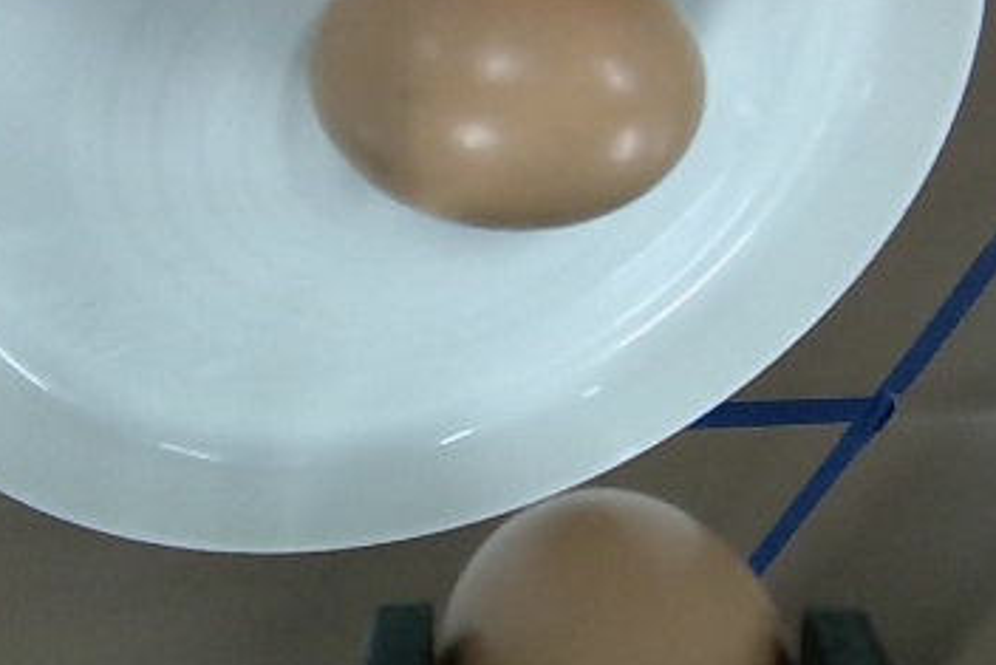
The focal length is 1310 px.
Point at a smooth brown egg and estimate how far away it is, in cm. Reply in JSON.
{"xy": [502, 89], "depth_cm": 17.1}
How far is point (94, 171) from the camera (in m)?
0.202
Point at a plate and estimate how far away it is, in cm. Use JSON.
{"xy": [100, 258], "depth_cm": 21.4}
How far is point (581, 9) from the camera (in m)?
0.173
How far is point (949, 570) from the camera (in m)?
0.419
